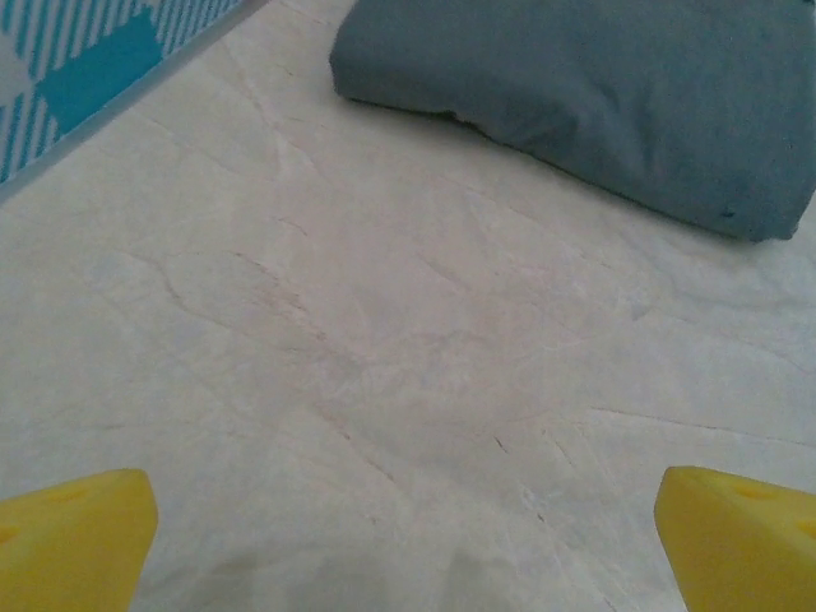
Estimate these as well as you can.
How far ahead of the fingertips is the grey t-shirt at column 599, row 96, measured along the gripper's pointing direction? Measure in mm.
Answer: 174
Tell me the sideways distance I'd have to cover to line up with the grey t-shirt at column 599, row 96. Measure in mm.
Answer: 89 to the right
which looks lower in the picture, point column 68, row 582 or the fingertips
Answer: point column 68, row 582
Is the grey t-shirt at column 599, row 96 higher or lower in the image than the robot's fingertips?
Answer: higher
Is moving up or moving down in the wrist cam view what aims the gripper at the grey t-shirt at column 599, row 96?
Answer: up
